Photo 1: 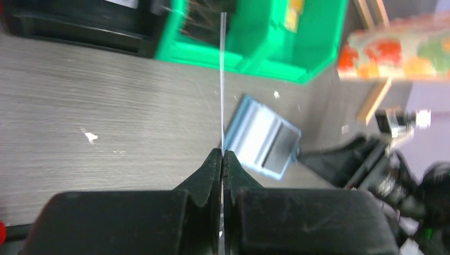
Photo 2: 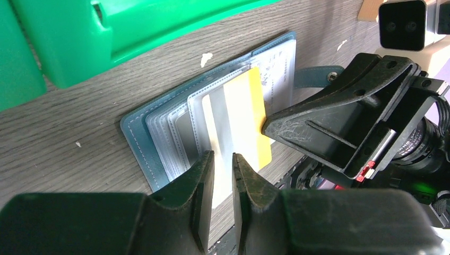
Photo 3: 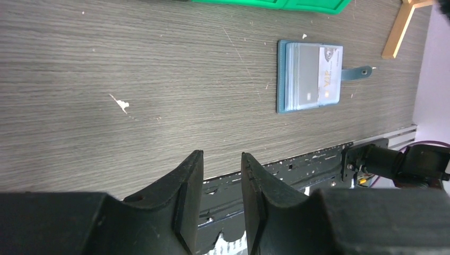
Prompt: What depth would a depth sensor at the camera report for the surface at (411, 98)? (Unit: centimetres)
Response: 62.7cm

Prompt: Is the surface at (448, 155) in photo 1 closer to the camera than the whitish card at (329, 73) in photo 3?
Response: No

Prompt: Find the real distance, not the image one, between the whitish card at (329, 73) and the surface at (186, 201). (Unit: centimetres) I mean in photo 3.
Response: 37.0cm

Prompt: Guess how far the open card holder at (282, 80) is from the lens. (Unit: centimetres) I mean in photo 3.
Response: 32.6cm

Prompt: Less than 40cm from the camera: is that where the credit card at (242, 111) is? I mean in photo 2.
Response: Yes

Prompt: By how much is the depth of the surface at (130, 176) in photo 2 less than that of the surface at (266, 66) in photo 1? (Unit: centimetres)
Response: 17.7cm

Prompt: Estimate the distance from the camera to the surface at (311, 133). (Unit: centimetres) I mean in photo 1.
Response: 45.7cm

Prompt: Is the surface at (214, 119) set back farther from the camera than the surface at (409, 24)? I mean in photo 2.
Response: No

